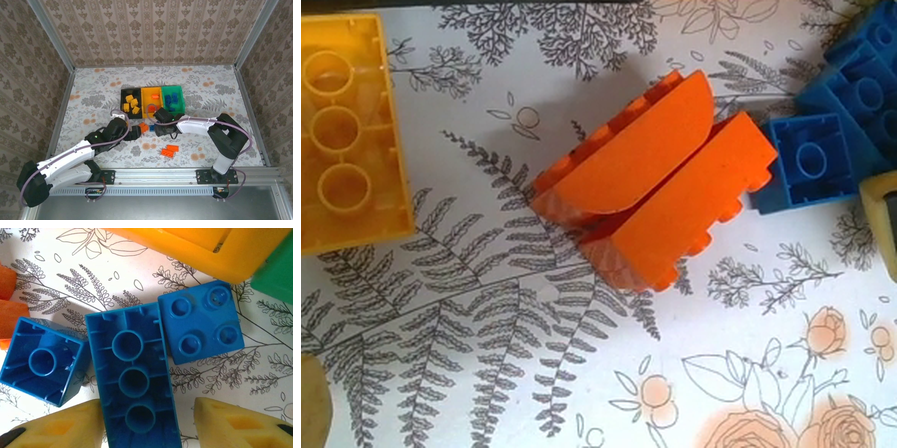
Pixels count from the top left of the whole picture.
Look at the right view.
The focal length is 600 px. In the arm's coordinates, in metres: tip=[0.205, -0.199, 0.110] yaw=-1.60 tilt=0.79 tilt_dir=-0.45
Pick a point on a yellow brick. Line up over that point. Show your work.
Yellow brick: pixel (332, 130)
Spot straight below the gripper: (501, 351)
Error right in the image ≈ -0.052 m
Error up in the image ≈ 0.059 m
Image right, in the arm's axes = (cos(yaw), sin(yaw)) = (cos(-1.60), sin(-1.60)) = (-0.029, -1.000)
Image up, in the arm's axes = (-sin(yaw), cos(yaw)) = (1.000, -0.029)
Move = error right · image right + error up · image up = -0.052 · (-0.029, -1.000) + 0.059 · (1.000, -0.029) = (0.061, 0.050) m
Target = tip + move = (0.205, -0.199) + (0.061, 0.050) = (0.266, -0.149) m
Distance to move = √(0.061² + 0.050²) = 0.079 m
Lined up to begin with (within 0.02 m)? 0.079 ≥ 0.02, so no
